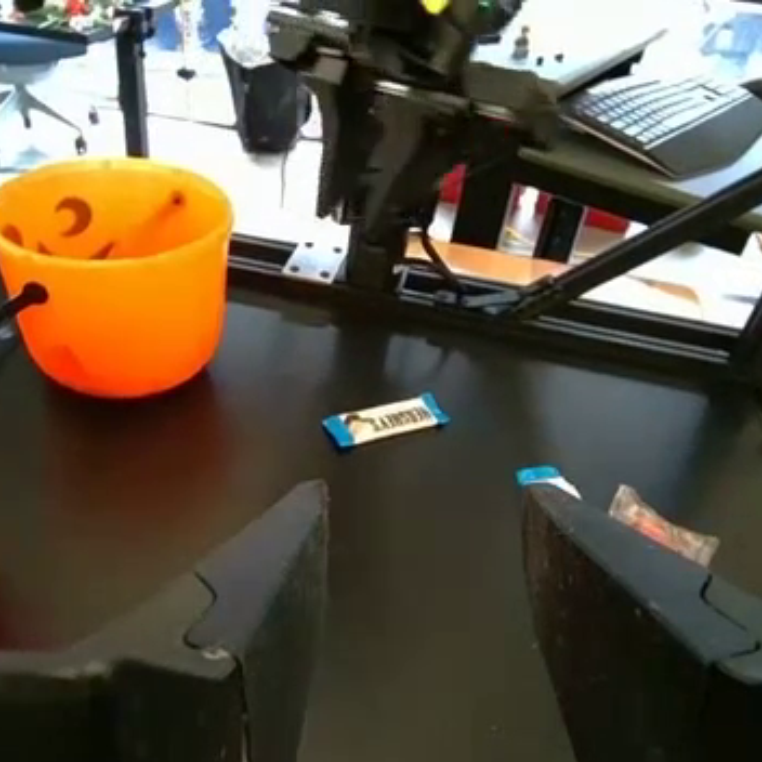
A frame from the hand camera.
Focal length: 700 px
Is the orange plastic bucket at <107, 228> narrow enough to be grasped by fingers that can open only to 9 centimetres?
no
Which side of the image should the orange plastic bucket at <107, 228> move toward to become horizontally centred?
right
